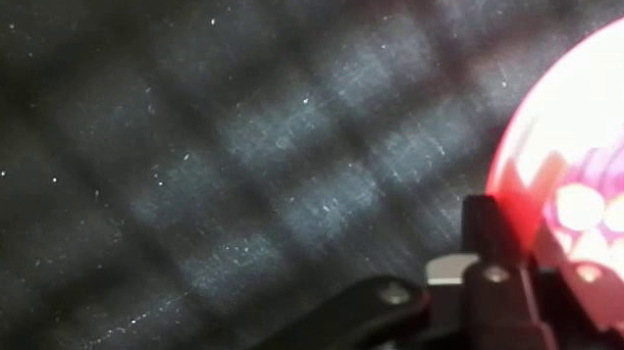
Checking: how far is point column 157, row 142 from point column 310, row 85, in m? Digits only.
0.067
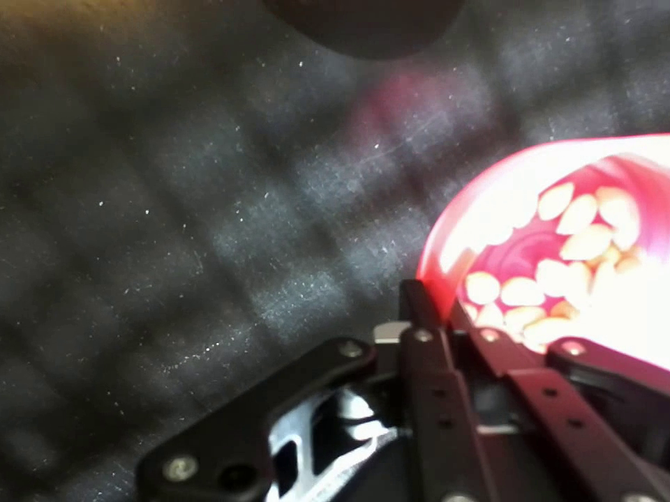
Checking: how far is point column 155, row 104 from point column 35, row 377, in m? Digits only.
0.154
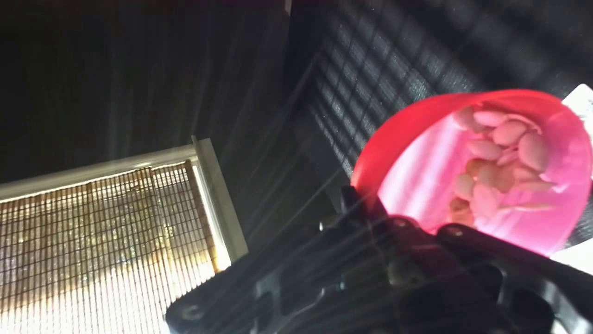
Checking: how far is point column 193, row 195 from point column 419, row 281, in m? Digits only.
1.604
